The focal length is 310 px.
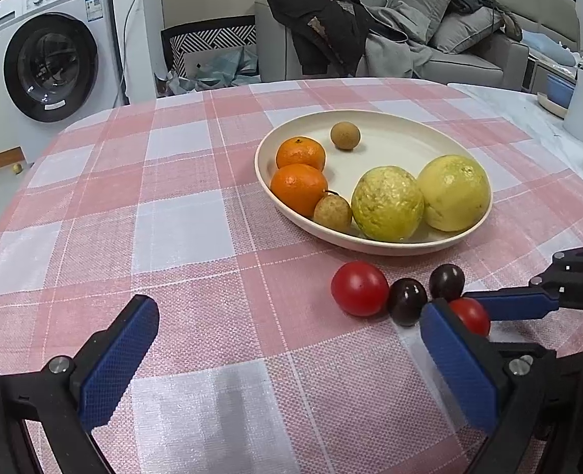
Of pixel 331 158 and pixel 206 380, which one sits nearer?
pixel 206 380

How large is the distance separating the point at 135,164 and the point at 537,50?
2.294 meters

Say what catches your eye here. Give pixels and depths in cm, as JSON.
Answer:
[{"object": "cream oval plate", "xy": [398, 132], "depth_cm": 29.9}, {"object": "washing machine", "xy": [52, 46], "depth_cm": 90.3}, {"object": "red tomato", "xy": [359, 288], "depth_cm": 15.4}]

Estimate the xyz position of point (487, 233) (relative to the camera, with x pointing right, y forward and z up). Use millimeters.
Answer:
(155, 214, -1)

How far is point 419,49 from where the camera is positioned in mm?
1098

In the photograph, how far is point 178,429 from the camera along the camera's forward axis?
0.119m

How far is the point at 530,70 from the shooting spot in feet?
4.049

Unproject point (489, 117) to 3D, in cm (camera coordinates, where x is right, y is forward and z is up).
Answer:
(31.6, 39.9, 18.2)

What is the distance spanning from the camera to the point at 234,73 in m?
1.525

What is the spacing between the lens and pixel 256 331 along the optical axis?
0.527ft

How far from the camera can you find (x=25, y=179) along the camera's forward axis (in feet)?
0.836

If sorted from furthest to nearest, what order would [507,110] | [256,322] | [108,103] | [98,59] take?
[108,103] > [98,59] > [507,110] > [256,322]

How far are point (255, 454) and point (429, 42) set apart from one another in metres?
1.783

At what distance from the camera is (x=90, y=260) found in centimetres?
18.7

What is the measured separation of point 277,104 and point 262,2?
1309mm

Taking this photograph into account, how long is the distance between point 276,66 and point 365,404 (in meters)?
1.283

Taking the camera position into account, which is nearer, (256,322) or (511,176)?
(256,322)

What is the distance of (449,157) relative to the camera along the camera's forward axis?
0.188 meters
